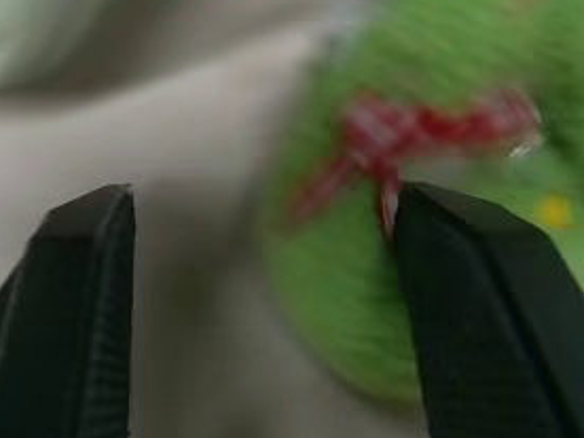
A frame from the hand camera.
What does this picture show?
It is a blurry close-up of a fuzzy green object with a red and white ribbon bow, seen between two black gripper fingers.
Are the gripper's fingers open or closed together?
They are open, with a gap between them.
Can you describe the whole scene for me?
Two black gripper fingers reach in from the bottom over a pale surface. On the right is a soft-looking green item with a red and white ribbon and a small yellow spot. Part of something pale shows in the top left corner, and most of the view is out of focus.
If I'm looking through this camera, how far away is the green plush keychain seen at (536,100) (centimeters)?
10.4
